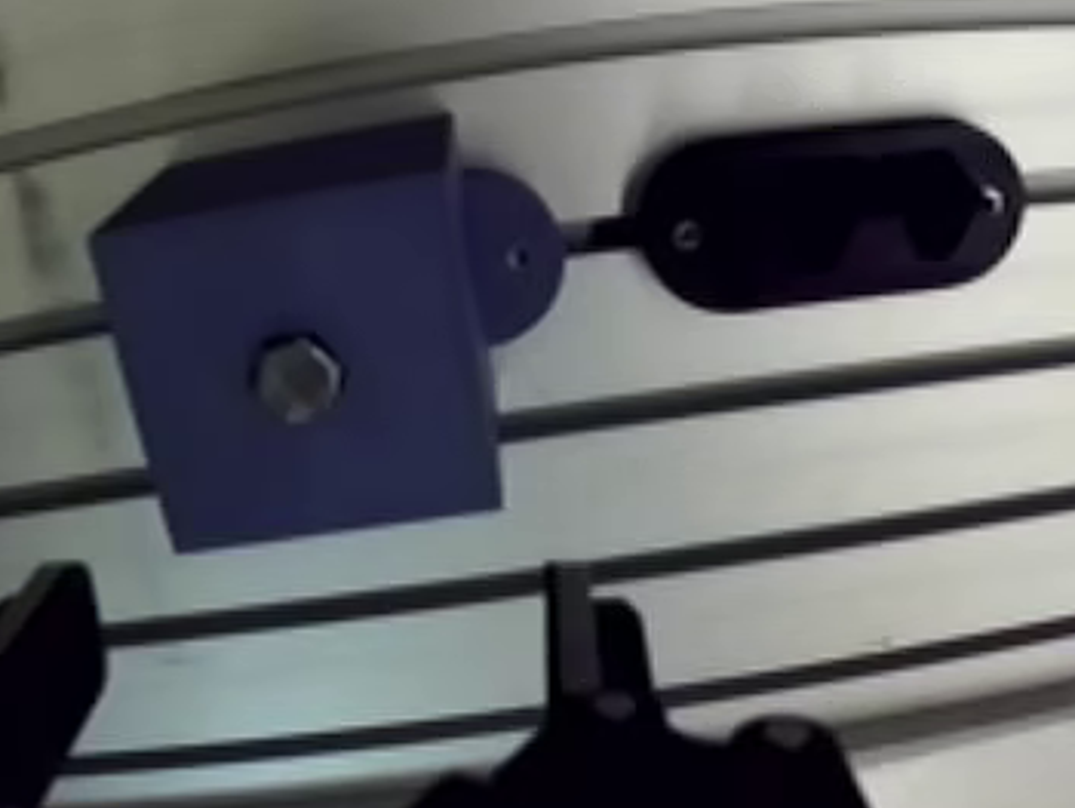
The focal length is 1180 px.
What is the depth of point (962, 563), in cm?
35.1
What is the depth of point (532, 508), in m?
0.335
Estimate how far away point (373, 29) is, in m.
0.273
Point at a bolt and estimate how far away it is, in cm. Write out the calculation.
Location: (296, 379)
Opposite edges: (265, 348), (326, 409)
Span in pixels = √((326 - 265)² + (409 - 348)²) = 86 px
True span ≈ 1.8 cm
Depth = focal length × true span / span in pixels = 1180 × 1.8 / 86 = 24.7 cm
